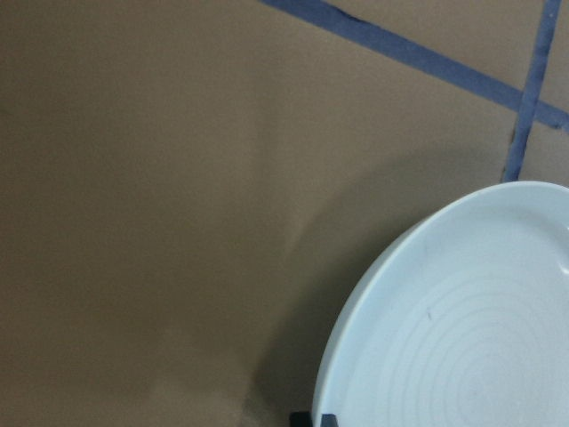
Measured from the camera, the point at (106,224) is 0.136 m away.
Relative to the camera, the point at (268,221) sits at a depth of 0.155 m.
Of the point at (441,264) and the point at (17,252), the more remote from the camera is the point at (441,264).
